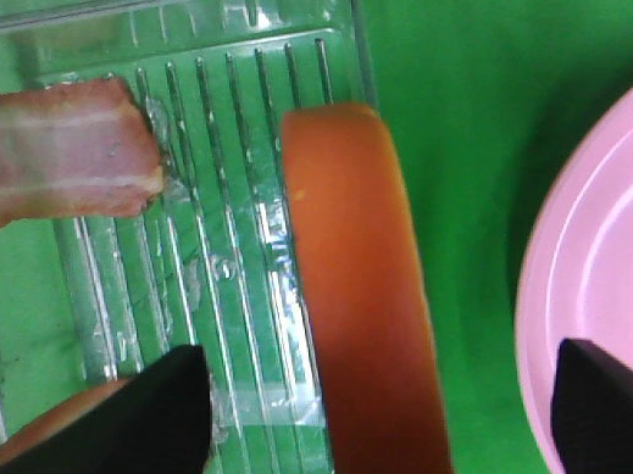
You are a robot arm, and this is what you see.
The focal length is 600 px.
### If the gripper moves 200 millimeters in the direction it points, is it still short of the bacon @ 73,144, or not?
No

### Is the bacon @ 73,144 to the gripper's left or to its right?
Left

